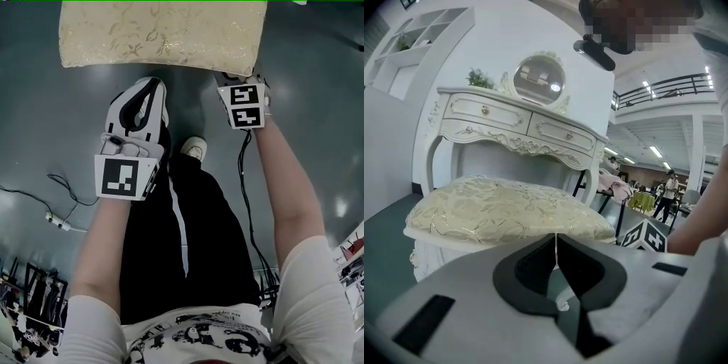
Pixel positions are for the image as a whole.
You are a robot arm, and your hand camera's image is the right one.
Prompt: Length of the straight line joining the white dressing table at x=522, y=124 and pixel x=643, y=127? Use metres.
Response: 3.550 metres

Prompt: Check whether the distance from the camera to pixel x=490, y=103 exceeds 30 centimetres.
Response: yes

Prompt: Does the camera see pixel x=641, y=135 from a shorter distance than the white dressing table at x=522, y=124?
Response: no

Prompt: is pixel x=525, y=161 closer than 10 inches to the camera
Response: no

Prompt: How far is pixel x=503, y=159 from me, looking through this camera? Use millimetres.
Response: 834 millimetres

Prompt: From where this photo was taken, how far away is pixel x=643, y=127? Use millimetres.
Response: 2152 millimetres

